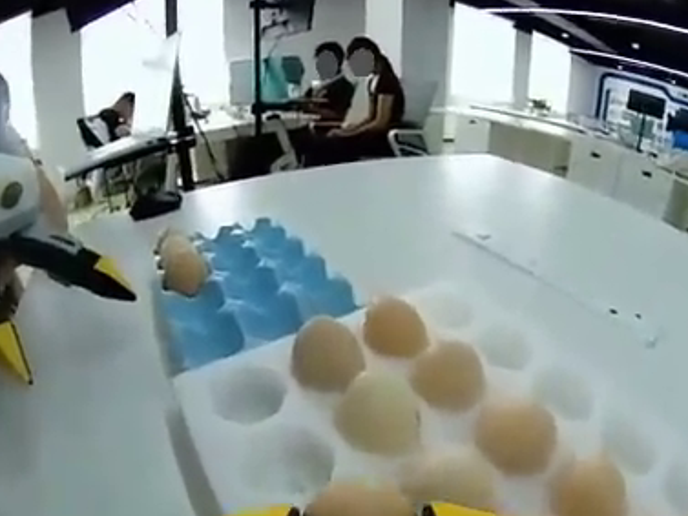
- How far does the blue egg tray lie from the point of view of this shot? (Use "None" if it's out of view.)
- 26.7 cm
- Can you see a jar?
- no
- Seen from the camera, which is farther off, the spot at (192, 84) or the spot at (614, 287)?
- the spot at (192, 84)
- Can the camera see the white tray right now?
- yes
